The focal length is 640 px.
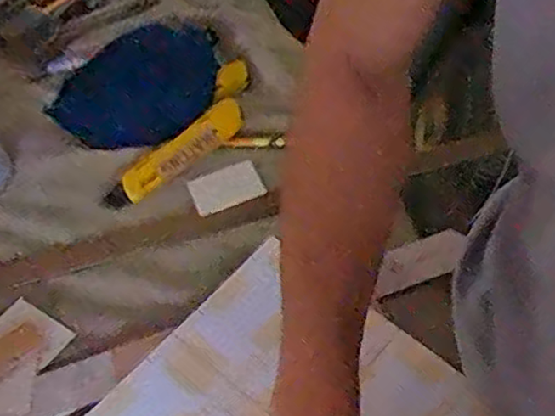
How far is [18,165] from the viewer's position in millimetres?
641

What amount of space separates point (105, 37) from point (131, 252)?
0.918ft

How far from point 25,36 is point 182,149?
0.815 ft

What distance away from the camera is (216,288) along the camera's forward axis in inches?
21.17

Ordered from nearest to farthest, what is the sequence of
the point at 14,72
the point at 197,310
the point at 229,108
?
the point at 197,310
the point at 229,108
the point at 14,72

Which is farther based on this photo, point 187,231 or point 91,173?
point 91,173

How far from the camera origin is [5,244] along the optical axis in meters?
0.596

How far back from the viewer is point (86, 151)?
0.654 m

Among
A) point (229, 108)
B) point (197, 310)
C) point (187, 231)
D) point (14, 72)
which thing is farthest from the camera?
point (14, 72)

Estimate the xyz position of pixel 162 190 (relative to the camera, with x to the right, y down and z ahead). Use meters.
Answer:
(-0.099, -0.014, 0.605)

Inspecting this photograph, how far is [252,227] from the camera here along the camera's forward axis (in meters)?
0.569

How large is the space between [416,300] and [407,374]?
6.6 cm

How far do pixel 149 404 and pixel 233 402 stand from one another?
60 mm

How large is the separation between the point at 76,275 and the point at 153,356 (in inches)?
4.51

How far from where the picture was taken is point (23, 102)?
671 millimetres

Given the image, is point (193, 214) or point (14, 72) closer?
point (193, 214)

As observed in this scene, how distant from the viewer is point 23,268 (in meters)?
0.577

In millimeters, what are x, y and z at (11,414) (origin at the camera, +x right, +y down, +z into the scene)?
(-192, 154, 501)

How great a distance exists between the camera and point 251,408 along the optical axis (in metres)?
0.468

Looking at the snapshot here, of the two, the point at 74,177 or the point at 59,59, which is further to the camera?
the point at 59,59

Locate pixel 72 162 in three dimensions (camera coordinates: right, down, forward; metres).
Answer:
(-0.185, -0.040, 0.645)

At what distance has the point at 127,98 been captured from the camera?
2.243 feet

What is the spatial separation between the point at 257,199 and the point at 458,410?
0.259 meters
